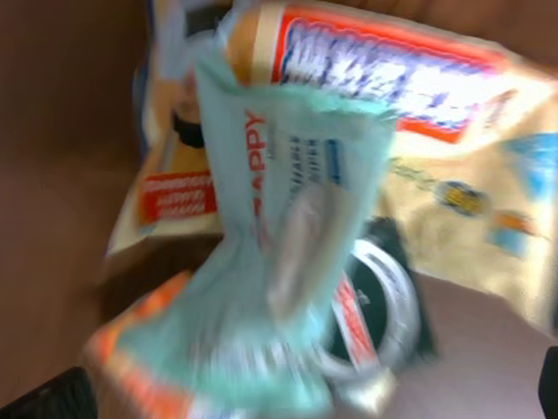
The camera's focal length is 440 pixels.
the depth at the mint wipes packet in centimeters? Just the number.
13.9
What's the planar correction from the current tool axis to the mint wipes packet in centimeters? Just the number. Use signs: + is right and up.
(-0.3, 4.2)
